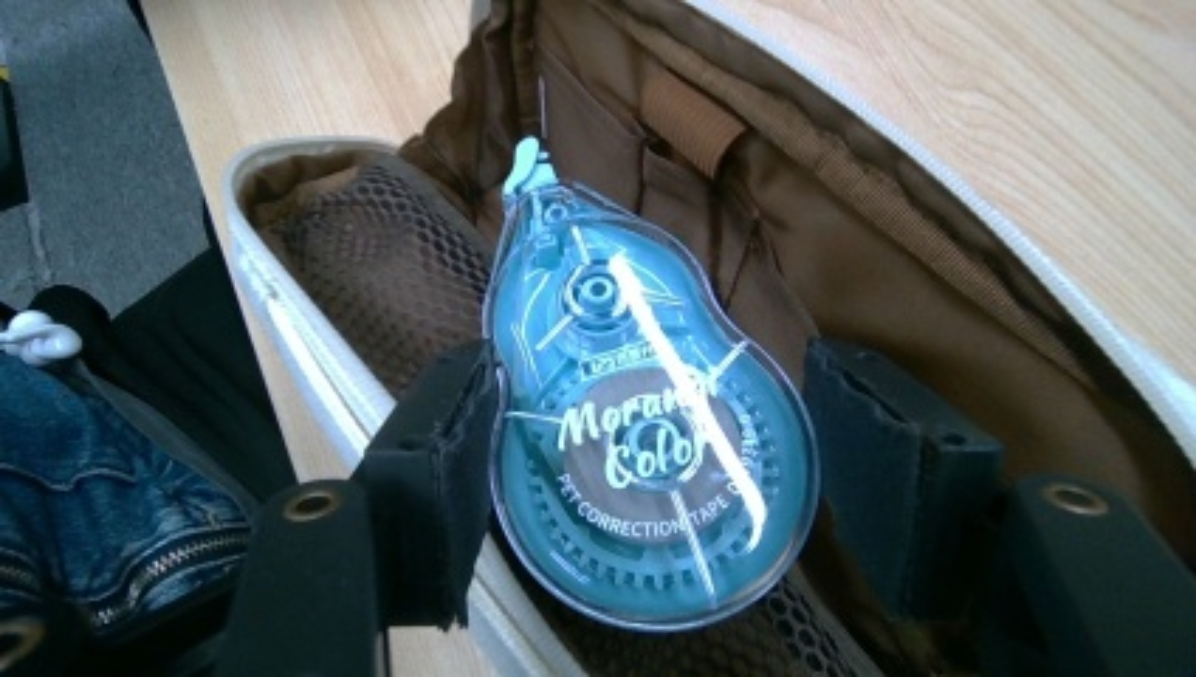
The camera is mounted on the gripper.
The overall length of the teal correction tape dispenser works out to 5.7 cm.
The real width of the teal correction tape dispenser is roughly 3.9 cm.
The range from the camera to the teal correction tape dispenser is 8.0 cm.
